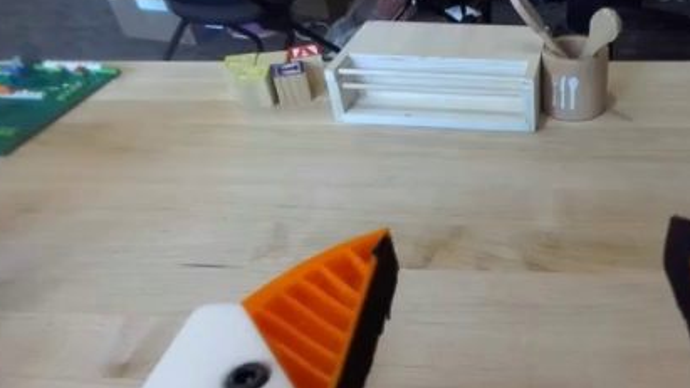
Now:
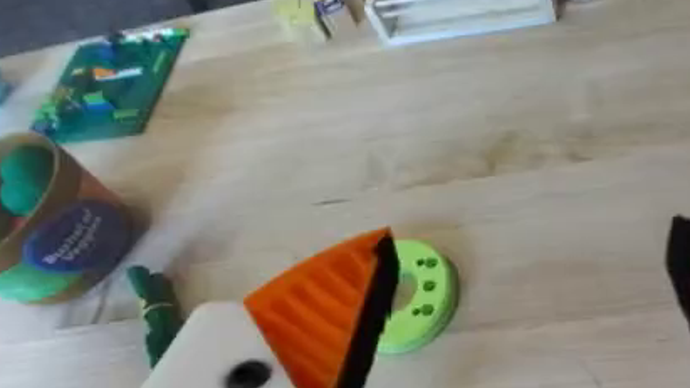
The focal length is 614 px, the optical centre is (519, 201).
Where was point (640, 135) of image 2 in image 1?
[617, 255]
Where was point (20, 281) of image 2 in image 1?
out of view
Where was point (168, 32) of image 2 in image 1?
[95, 68]
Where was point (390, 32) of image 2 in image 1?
[346, 107]
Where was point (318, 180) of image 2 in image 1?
[202, 239]
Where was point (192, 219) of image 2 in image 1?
[15, 256]
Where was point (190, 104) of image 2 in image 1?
[83, 137]
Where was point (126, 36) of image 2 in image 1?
[45, 62]
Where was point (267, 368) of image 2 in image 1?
on the gripper
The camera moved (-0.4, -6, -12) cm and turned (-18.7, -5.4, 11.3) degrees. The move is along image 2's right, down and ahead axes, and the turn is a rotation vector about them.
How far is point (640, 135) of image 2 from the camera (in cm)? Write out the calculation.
In image 1: (617, 255)
Lens distortion: small
Without the rotation = (617, 255) rotated by (18.7, 5.4, -11.3) degrees = (670, 24)
Parallax in y = 24 − 135 = -111 px
Pixels from centre = 24 − 201 = -177 px
Depth = (focal length × move down − pixels from centre × move ahead) ÷ parallax = (614 × (-6) − (-177) × (-12)) ÷ (-111) = (-3684 − 2124) ÷ (-111) = -5808 ÷ (-111) = 52.3 cm
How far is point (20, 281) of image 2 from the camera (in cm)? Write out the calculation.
In image 1: out of view, so can't triangulate
Depth by eye ≈ 51.2 cm
